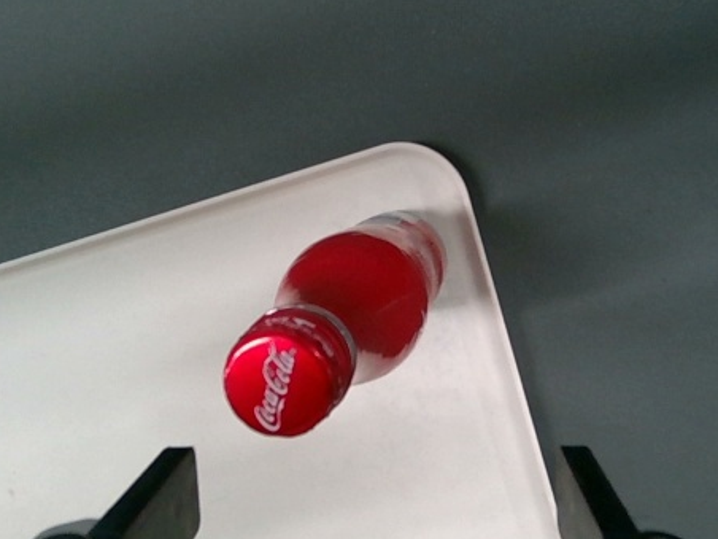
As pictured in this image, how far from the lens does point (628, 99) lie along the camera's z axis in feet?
0.923

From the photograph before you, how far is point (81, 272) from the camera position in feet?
1.134

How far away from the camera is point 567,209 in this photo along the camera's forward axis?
11.60 inches

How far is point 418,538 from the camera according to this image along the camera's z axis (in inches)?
13.22

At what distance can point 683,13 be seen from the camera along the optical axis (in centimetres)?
27.1

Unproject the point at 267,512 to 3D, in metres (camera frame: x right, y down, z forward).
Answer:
(-0.050, 0.135, 0.350)

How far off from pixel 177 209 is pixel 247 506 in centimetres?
16.9

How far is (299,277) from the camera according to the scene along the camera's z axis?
0.199 meters

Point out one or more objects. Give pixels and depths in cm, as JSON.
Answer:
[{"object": "bottle", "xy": [347, 304], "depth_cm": 18.5}]

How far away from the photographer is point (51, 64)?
329 mm

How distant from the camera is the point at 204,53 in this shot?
31.4 centimetres

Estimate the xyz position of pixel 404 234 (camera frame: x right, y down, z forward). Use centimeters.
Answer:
(1.9, -1.4, 25.0)

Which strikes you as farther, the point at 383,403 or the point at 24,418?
the point at 24,418

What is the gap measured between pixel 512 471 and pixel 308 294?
0.191 m

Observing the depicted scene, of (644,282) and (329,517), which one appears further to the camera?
(329,517)

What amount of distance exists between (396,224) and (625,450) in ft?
0.563

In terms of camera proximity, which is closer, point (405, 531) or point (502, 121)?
point (502, 121)

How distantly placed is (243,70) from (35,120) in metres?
0.118
